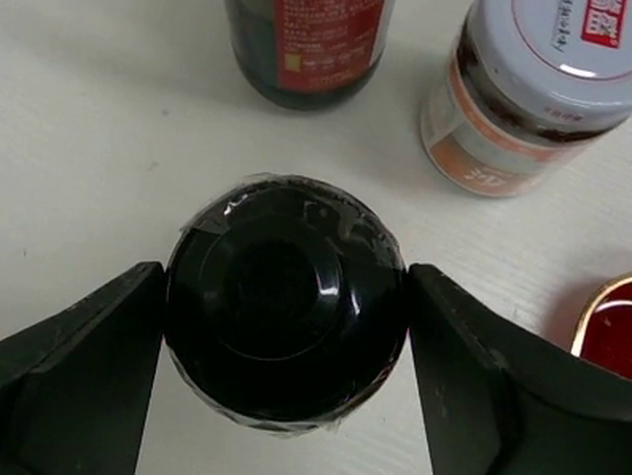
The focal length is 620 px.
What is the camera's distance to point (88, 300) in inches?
4.62

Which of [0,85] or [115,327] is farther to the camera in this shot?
[0,85]

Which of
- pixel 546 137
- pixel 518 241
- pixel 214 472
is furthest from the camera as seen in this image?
pixel 518 241

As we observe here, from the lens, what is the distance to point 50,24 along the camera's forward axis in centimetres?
27.1

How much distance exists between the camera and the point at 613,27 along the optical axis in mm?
174

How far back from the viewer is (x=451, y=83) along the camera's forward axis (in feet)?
0.696

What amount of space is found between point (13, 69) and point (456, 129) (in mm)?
192

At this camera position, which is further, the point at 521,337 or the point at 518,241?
the point at 518,241

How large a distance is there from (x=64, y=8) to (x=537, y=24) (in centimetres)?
20.7

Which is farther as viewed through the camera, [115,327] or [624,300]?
[624,300]

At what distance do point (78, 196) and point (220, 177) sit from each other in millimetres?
59

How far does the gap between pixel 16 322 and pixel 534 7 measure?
218 mm

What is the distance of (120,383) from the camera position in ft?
0.384

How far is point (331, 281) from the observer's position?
0.125m

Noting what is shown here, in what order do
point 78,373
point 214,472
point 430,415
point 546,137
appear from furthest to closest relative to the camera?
1. point 214,472
2. point 546,137
3. point 430,415
4. point 78,373

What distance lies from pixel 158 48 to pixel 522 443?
243mm

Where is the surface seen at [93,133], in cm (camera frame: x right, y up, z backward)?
(-9.5, 4.5, -26.1)

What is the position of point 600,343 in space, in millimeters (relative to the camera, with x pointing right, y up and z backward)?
(113, -42, -248)

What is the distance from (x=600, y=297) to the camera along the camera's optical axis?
0.241 meters

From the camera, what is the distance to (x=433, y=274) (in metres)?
0.134

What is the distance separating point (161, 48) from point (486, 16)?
153 millimetres

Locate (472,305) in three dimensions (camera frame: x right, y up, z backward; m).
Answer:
(0.028, -0.012, -0.113)

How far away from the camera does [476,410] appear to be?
0.302ft
